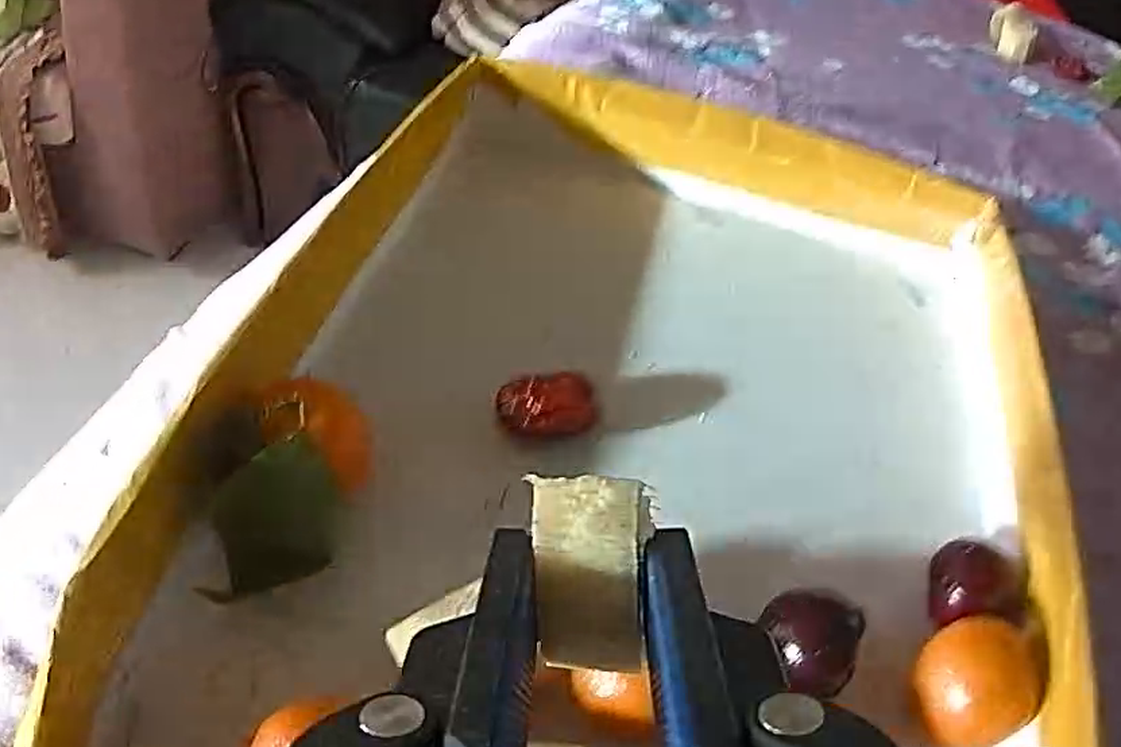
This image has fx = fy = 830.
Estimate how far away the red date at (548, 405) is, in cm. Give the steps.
Physical span ≈ 2.9 cm
Opposite edges: (495, 410), (596, 401)
Span in pixels = √((596 - 495)² + (410 - 401)²) = 101 px
Depth = focal length × physical span / span in pixels = 830 × 2.9 / 101 = 23.8 cm
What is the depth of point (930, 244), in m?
0.33
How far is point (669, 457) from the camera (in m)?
0.25
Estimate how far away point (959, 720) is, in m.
0.17
